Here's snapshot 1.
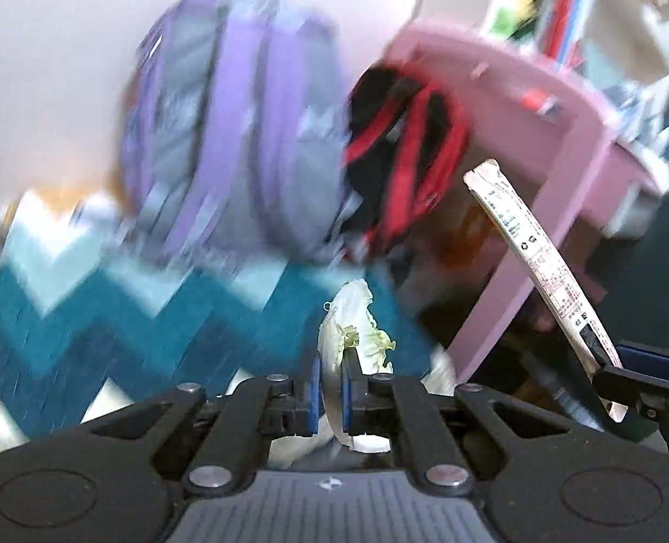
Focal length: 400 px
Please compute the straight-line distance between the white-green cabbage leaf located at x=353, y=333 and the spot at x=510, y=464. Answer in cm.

about 8.4 cm

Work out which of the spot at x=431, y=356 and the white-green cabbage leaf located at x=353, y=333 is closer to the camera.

the white-green cabbage leaf located at x=353, y=333

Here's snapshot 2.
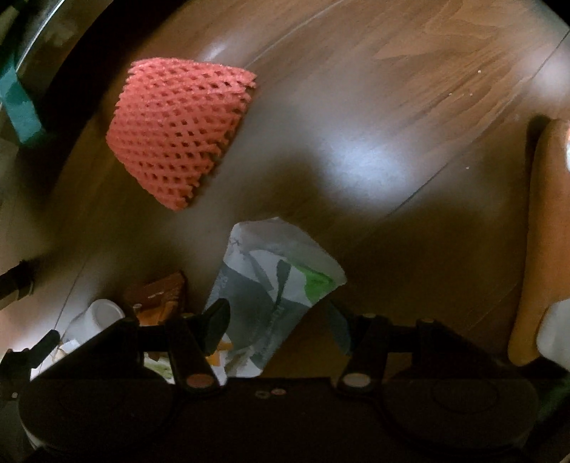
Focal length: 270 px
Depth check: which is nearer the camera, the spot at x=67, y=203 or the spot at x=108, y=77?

the spot at x=108, y=77

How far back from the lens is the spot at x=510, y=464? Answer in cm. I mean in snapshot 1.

about 6.1 cm

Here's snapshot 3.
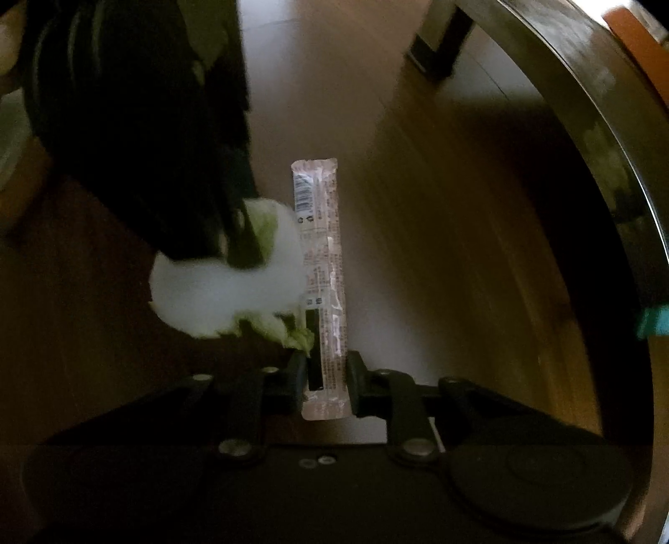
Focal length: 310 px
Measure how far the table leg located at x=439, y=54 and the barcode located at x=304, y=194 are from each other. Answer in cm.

about 21.4 cm

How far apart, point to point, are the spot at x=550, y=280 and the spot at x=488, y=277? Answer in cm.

about 7.1 cm

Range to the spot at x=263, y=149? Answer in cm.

about 21.4 cm

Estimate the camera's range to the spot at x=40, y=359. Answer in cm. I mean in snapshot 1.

about 32.7 cm

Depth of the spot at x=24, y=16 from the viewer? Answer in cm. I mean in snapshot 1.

about 38.2 cm

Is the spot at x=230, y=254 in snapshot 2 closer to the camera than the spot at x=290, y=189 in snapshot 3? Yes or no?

yes

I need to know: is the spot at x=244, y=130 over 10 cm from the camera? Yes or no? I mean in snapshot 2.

yes

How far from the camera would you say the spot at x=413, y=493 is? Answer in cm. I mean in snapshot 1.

about 5.6 cm

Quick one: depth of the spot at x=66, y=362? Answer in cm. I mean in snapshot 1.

about 34.0 cm

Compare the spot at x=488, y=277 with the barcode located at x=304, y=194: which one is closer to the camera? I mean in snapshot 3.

the barcode located at x=304, y=194

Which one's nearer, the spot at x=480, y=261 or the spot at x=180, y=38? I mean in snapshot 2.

the spot at x=180, y=38

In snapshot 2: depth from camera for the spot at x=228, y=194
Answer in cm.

about 17.2 cm

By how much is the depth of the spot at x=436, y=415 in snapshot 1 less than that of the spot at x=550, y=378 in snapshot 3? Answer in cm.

12.5 cm

